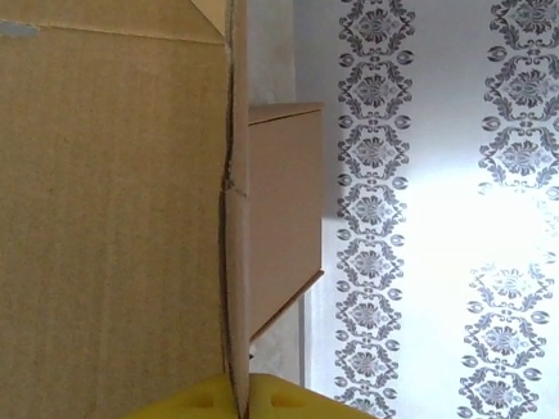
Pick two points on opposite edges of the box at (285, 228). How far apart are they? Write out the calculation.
Physical size ≈ 15.3 cm
Edge pixels: (285, 104), (285, 307)
Size in the image = 307 - 104 = 203 px
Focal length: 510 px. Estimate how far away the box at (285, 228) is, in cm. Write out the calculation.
Depth = focal length · physical size / size in the image = 510 · 15.3 / 203 = 38.4 cm
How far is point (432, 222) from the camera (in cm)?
49.3
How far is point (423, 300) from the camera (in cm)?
51.6
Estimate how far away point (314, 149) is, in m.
0.410
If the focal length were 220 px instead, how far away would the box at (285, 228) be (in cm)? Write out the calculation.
Depth = focal length · physical size / size in the image = 220 · 15.3 / 203 = 16.6 cm
